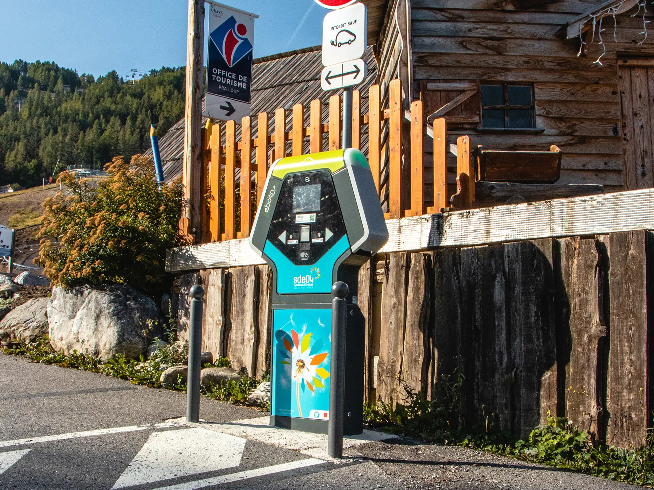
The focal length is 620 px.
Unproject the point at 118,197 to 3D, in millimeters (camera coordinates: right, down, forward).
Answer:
(-2439, -558, 7238)

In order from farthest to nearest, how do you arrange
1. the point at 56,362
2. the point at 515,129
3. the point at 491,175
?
the point at 515,129
the point at 56,362
the point at 491,175

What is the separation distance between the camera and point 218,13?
7445 mm

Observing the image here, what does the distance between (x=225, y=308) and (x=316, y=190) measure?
7.92 ft

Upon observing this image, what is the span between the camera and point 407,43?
8297 millimetres

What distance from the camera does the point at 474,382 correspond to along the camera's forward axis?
408cm

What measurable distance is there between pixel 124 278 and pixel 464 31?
18.5 feet

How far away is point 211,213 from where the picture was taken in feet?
22.3

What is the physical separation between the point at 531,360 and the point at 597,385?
16.5 inches

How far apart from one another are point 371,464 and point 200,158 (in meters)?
4.69

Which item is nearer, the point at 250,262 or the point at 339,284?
the point at 339,284

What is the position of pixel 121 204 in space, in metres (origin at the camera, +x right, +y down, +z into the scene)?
(-2.40, -0.48, 7.24)

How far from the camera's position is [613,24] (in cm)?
861

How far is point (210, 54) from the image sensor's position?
24.0ft

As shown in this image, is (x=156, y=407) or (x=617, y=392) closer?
(x=617, y=392)

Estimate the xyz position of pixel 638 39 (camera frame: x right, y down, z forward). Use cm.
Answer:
(435, -288, 866)

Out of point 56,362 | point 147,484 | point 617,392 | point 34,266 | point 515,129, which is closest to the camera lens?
point 147,484

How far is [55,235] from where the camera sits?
7453mm

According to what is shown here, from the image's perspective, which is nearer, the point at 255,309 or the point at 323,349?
the point at 323,349

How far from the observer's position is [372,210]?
3947 millimetres

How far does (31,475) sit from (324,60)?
128 inches

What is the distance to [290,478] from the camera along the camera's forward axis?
10.0ft

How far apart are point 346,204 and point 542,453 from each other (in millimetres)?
1869
